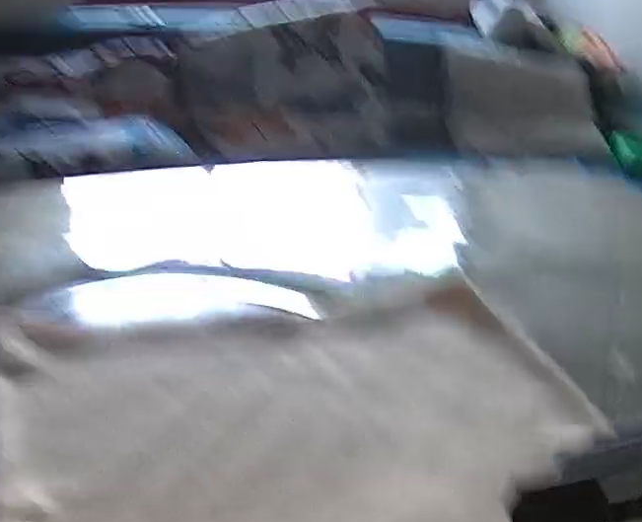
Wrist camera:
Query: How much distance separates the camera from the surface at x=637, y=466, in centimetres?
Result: It's about 15.6 centimetres away.
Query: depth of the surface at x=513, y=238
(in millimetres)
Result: That's 596 millimetres.
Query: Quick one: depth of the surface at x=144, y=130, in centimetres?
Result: That's 183.1 centimetres.
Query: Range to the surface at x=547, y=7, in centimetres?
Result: 309.6 centimetres or so.
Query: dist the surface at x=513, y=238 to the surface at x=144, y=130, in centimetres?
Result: Somewhere around 141.3 centimetres.
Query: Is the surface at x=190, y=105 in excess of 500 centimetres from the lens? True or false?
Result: False
